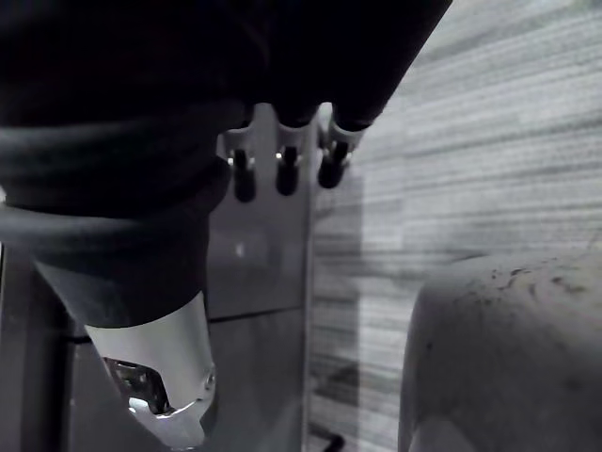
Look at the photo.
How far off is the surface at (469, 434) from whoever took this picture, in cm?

11.8 cm

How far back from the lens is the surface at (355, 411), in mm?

650 mm

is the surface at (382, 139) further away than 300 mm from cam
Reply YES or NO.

YES

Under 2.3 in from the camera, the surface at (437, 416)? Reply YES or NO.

NO

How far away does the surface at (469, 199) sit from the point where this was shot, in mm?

556 mm

